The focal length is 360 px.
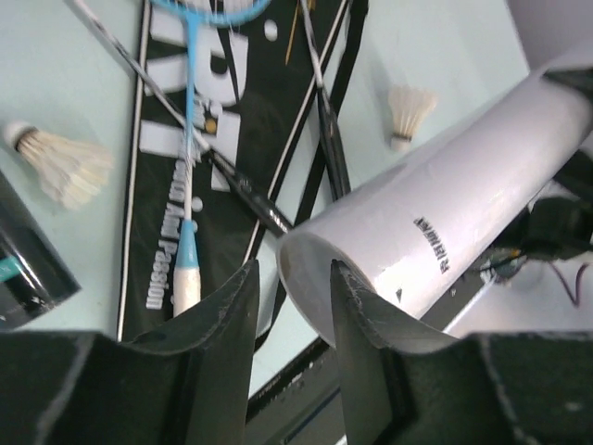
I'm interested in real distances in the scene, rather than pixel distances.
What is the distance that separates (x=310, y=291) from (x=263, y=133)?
0.918 ft

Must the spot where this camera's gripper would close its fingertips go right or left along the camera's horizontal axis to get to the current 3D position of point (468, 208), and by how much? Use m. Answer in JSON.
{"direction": "right", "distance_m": 0.079}

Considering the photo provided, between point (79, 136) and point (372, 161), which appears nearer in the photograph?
point (79, 136)

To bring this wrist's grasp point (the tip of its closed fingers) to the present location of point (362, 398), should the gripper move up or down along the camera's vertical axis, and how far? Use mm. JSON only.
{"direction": "down", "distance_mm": 20}

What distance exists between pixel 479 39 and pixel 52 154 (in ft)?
2.059

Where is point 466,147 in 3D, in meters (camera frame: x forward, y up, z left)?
(0.188, 0.040, -0.087)

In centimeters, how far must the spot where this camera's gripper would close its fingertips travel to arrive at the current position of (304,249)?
1.4

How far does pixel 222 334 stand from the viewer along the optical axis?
77 mm

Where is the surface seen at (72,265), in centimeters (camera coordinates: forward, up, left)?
(34.3, -3.9, 21.7)

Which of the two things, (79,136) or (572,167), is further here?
(79,136)

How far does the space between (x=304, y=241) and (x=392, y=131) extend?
40.2 cm

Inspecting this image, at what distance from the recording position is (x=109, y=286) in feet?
1.169

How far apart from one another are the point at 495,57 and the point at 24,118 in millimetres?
669

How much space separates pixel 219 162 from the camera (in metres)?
0.382

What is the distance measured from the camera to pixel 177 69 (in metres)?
0.371

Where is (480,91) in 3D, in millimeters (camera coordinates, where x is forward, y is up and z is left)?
(590, 220, -297)

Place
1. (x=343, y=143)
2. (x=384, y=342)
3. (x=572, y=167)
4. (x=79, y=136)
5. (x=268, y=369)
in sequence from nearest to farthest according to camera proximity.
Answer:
(x=384, y=342) → (x=572, y=167) → (x=79, y=136) → (x=268, y=369) → (x=343, y=143)

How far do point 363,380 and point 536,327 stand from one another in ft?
2.492

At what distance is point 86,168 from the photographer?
31.8 cm

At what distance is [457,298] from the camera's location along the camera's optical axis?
1.877ft

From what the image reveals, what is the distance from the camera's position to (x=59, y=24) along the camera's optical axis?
1.095 feet

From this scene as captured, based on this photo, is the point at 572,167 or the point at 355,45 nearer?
the point at 572,167

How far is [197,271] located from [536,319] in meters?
0.645

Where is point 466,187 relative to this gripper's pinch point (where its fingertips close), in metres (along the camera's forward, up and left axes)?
(0.021, 0.035, -0.081)

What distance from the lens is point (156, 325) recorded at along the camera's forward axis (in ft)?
1.187

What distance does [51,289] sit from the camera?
290 millimetres

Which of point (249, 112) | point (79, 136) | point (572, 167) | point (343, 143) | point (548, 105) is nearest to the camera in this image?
point (548, 105)
